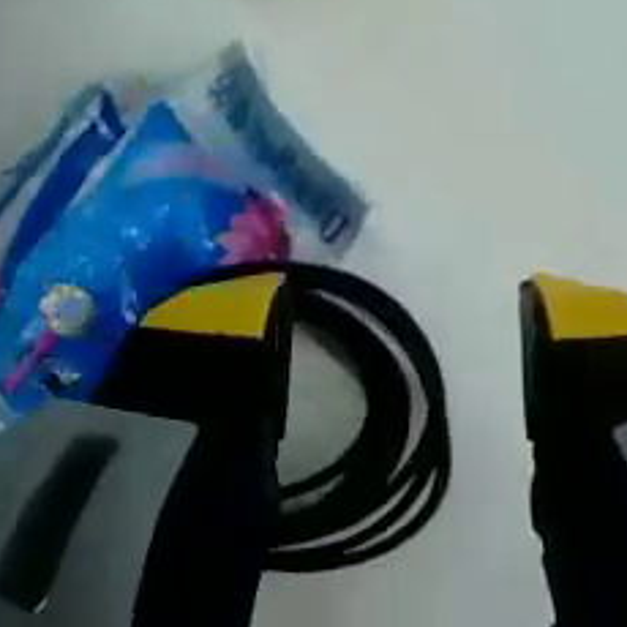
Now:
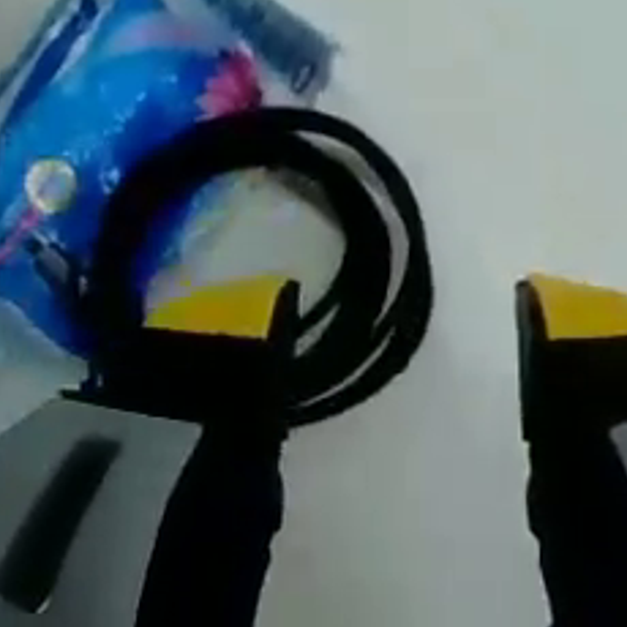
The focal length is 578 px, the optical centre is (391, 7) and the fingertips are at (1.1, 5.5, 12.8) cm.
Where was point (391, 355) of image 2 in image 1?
[409, 516]
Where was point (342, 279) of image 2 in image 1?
[359, 442]
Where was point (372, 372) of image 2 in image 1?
[386, 527]
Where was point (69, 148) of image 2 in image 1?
[86, 273]
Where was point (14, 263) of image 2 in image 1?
[31, 386]
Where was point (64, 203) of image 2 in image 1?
[80, 326]
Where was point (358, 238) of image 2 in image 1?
[379, 404]
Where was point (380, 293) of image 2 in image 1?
[398, 448]
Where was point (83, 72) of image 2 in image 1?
[102, 196]
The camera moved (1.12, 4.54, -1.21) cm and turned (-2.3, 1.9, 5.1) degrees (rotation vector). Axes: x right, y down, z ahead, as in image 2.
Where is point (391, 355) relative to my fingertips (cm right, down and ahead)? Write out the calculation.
Match in image 1: (409, 516)
Lens distortion: too large to triangulate
Depth: about 14.3 cm
Right of the camera: about 0.0 cm
Down from the camera: about 9.9 cm
From the fingertips = (right, down, depth) - fingertips = (0.0, 9.9, 14.3) - (1.1, 5.5, 12.8) = (-1.1, 4.4, 1.5) cm
Between the fingers? no
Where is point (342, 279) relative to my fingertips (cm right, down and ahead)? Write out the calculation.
Match in image 1: (359, 442)
Lens distortion: too large to triangulate
Depth: about 15.5 cm
Right of the camera: about -1.4 cm
Down from the camera: about 7.9 cm
From the fingertips = (right, down, depth) - fingertips = (-1.4, 7.9, 15.5) - (1.1, 5.5, 12.8) = (-2.5, 2.4, 2.7) cm
Between the fingers? no
